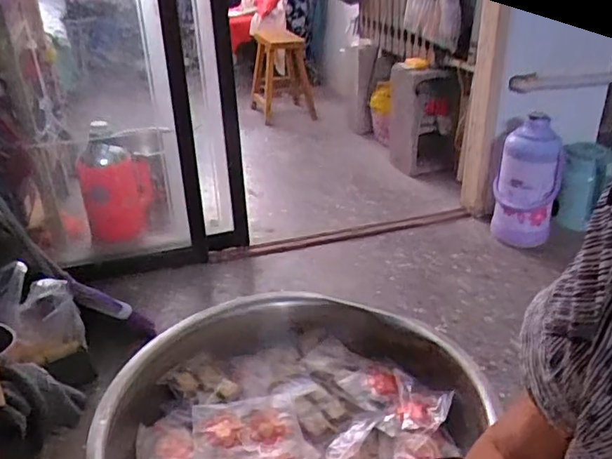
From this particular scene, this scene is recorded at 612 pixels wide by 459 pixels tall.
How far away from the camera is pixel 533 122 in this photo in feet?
4.53

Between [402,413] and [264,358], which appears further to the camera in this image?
[264,358]

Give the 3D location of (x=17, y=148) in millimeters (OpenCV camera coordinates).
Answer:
(-698, -196, 1364)

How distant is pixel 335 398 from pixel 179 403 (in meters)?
0.29

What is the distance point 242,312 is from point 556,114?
3.226 ft

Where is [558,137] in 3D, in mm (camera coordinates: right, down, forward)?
(637, -233, 1426)

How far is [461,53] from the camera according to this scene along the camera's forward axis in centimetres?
160.7

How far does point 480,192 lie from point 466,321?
0.47 meters

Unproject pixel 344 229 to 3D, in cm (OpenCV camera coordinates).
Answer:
(11.6, -0.1, 167.9)

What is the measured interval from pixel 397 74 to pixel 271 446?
1219mm

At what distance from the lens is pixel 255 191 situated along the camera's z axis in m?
1.88

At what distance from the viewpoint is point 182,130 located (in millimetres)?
1432

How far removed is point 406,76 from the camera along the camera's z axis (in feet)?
5.65

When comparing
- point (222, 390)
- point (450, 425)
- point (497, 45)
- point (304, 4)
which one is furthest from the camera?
point (304, 4)

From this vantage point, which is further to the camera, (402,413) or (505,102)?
(505,102)

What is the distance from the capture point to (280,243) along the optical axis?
1.61 metres

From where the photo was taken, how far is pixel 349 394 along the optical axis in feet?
3.41

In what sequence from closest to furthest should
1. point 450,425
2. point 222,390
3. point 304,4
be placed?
point 450,425 → point 222,390 → point 304,4

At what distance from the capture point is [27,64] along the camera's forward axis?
127.6 cm

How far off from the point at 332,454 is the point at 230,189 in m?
0.84

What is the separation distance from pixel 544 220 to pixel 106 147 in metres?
1.14

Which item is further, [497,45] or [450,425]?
[497,45]

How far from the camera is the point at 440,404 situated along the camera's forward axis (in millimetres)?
996
